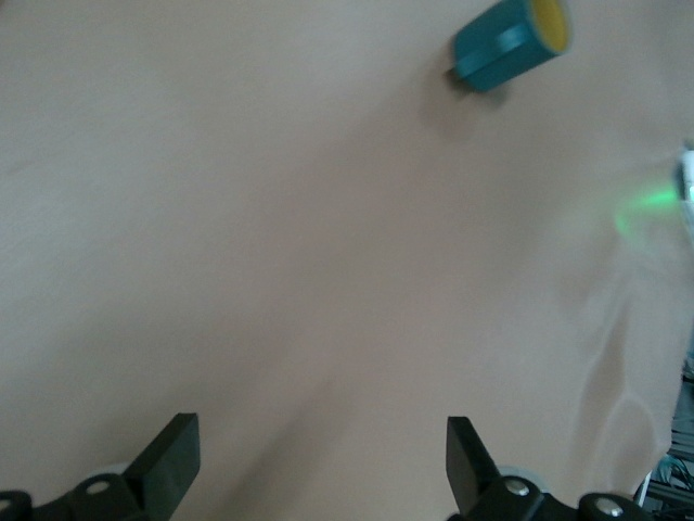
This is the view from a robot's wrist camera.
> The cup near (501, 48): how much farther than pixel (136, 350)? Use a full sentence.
Depth-wise, the cup near (501, 48) exceeds pixel (136, 350) by 16.0 centimeters.
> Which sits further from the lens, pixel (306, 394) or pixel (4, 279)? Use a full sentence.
Looking at pixel (4, 279) and pixel (306, 394), the one further back is pixel (306, 394).
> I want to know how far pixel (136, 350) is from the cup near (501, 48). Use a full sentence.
The distance of pixel (136, 350) from the cup near (501, 48) is about 41.8 centimeters.
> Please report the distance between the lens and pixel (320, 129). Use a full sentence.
Relative to the camera, pixel (320, 129) sits at a depth of 35.1 centimeters.
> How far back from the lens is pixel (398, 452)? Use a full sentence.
From the lens, pixel (398, 452) is about 36.4 centimeters away.
